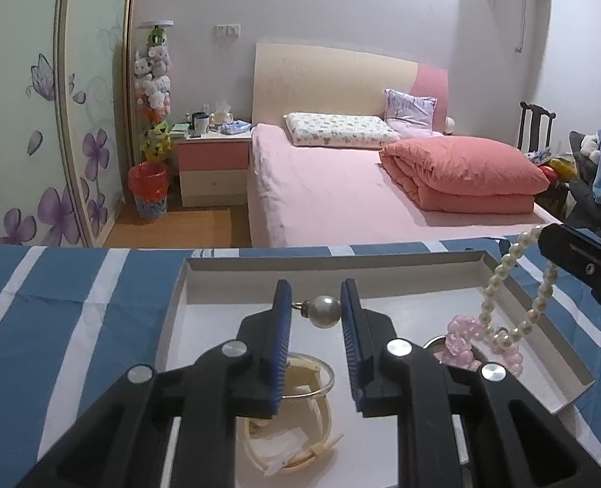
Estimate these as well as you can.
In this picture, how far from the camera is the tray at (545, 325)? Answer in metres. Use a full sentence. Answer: The tray at (545, 325) appears at a camera distance of 0.22m.
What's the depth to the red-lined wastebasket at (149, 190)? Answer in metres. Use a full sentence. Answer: The red-lined wastebasket at (149, 190) has a depth from the camera of 1.67m.
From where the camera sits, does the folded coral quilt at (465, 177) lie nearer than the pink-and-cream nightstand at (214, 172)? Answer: Yes.
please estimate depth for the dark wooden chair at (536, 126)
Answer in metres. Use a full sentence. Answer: From the lens, the dark wooden chair at (536, 126) is about 1.89m away.
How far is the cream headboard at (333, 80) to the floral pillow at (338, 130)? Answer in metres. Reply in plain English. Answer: Straight-line distance, the cream headboard at (333, 80) to the floral pillow at (338, 130): 0.48m.
